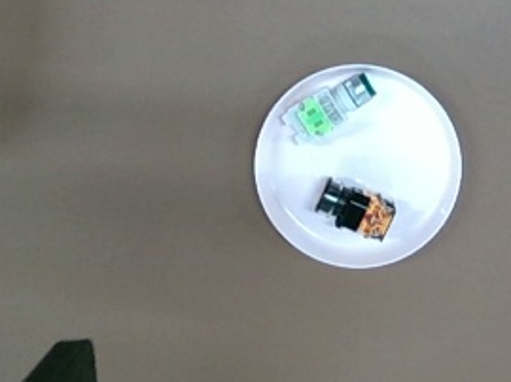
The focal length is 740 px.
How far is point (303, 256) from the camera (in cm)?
68.2
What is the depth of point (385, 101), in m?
0.663
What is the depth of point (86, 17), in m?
0.667
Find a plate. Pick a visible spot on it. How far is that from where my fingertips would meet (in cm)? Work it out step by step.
Where the fingertips would meet: at (311, 350), depth ≈ 16.4 cm
Plate: at (396, 146), depth ≈ 66.6 cm
Forward = object depth − fingertip depth = 66.6 − 16.4 = 50.2 cm
Right of the fingertips ≈ 4.4 cm
Down from the fingertips ≈ -0.3 cm
Distance = √(forward² + right² + down²) = √(50.2² + 4.4² + (-0.3)²) = 50.4 cm
